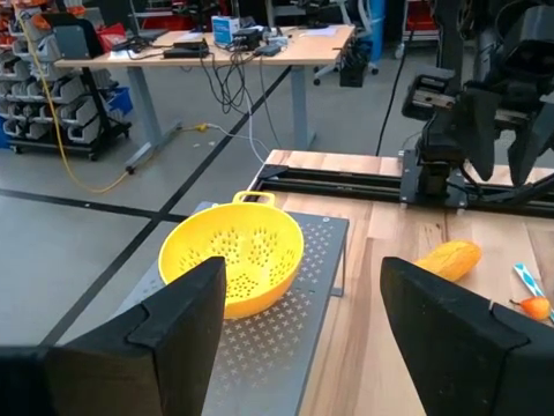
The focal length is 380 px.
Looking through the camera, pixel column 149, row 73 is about 4532 mm away.
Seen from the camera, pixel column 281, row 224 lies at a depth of 427 mm.
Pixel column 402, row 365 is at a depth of 496 mm.
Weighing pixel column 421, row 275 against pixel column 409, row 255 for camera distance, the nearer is pixel column 421, row 275.
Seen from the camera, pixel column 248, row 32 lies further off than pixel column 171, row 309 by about 2039 mm.
